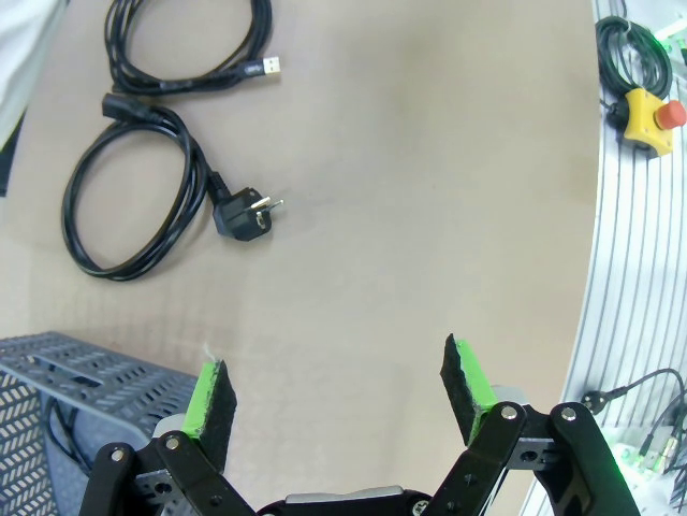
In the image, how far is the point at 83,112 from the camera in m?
0.305

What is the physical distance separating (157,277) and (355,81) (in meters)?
0.237

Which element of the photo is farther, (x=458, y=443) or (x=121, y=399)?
(x=458, y=443)

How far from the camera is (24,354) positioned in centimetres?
22.4

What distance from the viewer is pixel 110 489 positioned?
0.071 meters

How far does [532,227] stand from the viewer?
1.000 feet

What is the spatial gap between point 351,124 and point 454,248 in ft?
0.430

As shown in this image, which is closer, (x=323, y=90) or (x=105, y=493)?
(x=105, y=493)

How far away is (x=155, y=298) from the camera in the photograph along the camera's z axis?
0.308m

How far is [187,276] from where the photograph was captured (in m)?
0.308

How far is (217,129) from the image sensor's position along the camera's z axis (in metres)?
0.305

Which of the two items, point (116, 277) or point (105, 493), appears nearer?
point (105, 493)

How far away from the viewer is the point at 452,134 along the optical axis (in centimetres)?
30.4

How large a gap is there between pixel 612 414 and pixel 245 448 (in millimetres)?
501

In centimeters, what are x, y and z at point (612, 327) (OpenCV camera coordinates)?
(37.3, 8.8, 44.9)

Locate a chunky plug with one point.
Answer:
(133, 204)

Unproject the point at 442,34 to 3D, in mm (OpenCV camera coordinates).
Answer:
(88, -206, 302)

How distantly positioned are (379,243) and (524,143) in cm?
15.6
